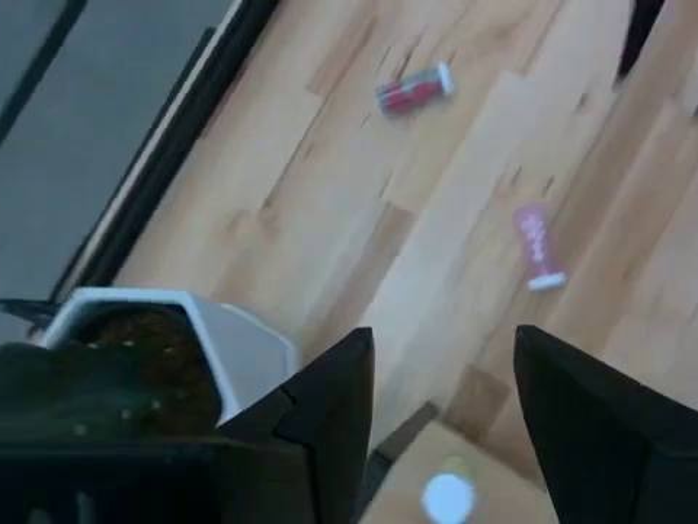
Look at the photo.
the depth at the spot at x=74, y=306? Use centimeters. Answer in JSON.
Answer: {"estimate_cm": 30.0}
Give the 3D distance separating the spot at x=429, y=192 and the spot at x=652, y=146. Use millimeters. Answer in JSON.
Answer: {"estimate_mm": 180}
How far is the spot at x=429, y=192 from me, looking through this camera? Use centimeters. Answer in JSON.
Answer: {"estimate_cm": 39.3}
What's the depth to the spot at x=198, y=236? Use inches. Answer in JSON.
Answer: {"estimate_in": 17.6}
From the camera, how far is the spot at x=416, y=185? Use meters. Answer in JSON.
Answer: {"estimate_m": 0.397}
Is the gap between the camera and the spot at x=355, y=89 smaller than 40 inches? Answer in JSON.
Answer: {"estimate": true}
